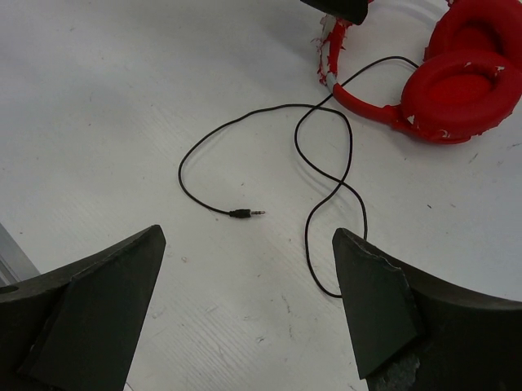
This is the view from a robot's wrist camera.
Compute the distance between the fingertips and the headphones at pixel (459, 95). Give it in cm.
24.5
